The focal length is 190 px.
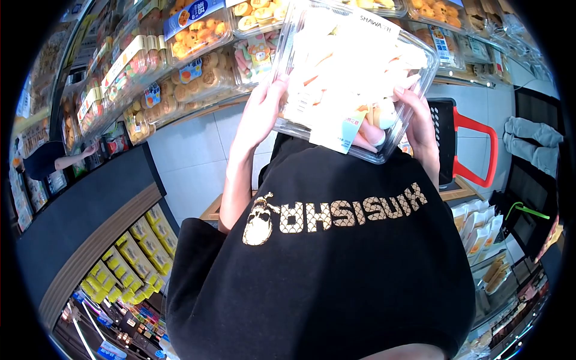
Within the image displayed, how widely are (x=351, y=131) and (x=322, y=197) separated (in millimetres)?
104

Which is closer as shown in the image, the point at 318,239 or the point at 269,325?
the point at 269,325

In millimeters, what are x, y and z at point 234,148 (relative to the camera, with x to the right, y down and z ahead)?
(-80, -51, 255)

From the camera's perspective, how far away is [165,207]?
1717 millimetres

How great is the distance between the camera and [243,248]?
0.194 metres

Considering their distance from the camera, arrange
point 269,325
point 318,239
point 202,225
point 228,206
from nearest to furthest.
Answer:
1. point 269,325
2. point 318,239
3. point 202,225
4. point 228,206

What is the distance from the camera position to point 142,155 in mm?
1369

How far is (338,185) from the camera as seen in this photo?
0.785 ft

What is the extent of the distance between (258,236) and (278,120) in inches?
7.10

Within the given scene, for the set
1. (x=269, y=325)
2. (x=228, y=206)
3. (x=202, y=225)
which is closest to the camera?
(x=269, y=325)

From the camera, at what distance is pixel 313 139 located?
0.887ft

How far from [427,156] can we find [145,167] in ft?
6.769

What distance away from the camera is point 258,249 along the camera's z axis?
189mm

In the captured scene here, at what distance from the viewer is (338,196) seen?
9.06 inches

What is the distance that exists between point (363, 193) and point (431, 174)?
0.447ft

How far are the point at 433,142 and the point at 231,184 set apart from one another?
0.322m

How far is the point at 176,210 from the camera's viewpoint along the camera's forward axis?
181.7 centimetres

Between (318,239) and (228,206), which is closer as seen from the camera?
(318,239)

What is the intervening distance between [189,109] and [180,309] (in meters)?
0.796

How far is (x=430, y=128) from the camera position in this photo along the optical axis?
0.188 meters

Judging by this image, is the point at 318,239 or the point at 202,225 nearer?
the point at 318,239

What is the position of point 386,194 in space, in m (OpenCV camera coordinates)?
(0.137, 0.015, 0.236)

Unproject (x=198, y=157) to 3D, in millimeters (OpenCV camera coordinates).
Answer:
(-800, -223, 1463)
